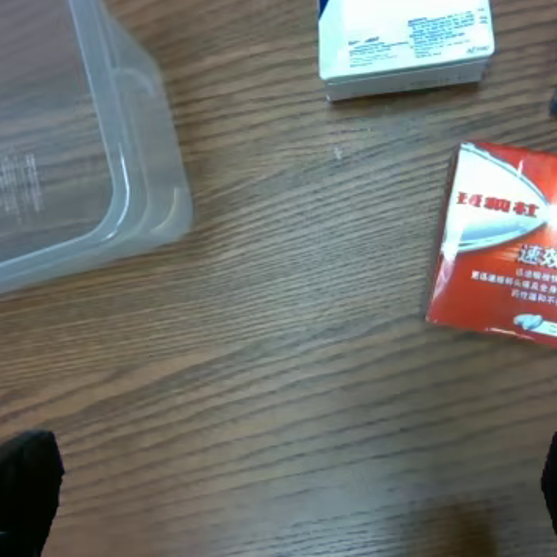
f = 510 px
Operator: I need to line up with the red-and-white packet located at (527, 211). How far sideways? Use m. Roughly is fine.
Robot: 0.11 metres to the right, more or less.
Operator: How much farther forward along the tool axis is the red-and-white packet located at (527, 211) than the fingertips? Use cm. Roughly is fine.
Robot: Approximately 15 centimetres.
